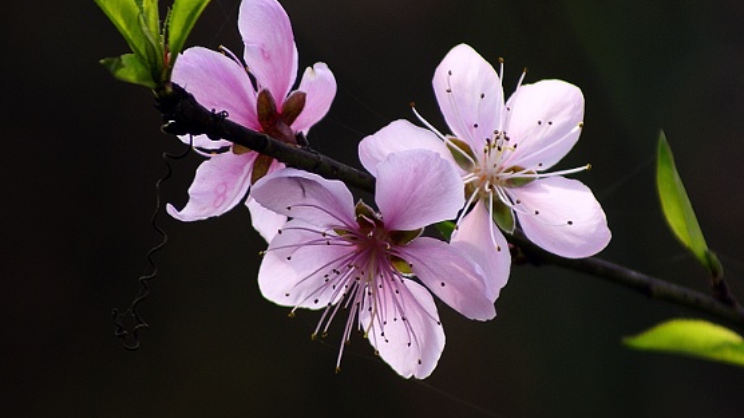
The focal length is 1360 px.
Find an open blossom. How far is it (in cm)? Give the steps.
Pixel: (249, 106)
Edges: (220, 213), (276, 2)
Size in the image = sqrt((276 - 220)^2 + (213 - 2)^2) = 218 px
Physical size: about 3.3 cm
Depth = focal length * physical size / size in the image = 1360 * 3.3 / 218 = 20.6 cm
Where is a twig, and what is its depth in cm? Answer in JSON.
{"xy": [597, 268], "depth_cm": 19.1}
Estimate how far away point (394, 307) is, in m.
0.23
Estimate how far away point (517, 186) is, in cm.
23.1
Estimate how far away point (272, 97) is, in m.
0.21
